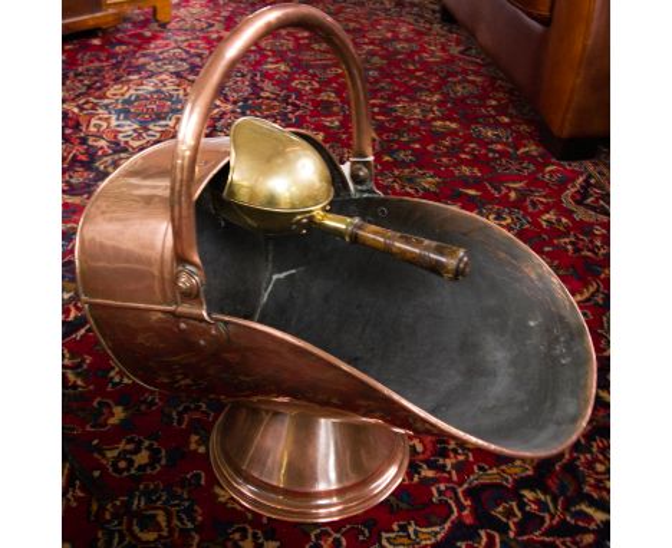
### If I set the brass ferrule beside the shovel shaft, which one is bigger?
The shovel shaft

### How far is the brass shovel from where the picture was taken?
94.1 cm

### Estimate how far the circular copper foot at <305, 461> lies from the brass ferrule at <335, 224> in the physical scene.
23.7 cm

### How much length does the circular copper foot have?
18.5 cm

